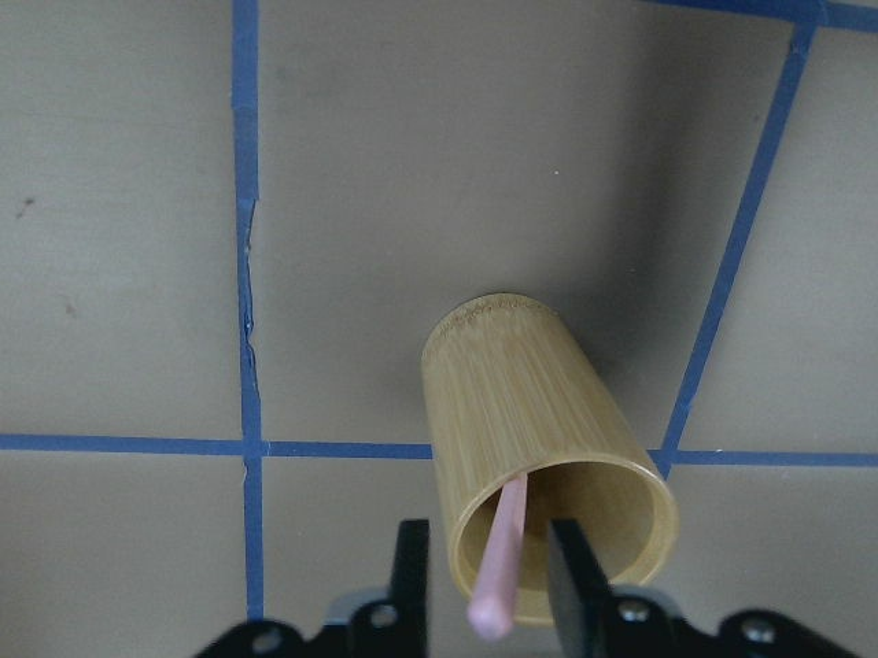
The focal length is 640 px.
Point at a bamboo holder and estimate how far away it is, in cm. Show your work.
Location: (527, 398)
Endpoints: (439, 494), (620, 414)
Apparent size = √((620 − 439)² + (494 − 414)²) = 198 px
Physical size ≈ 7.4 cm
Depth = focal length × physical size / apparent size = 640 × 7.4 / 198 = 23.9 cm
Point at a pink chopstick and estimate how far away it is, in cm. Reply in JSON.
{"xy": [495, 564], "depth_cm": 14.4}
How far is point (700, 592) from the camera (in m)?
0.432
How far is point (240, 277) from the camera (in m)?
0.299
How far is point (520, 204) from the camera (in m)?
0.297
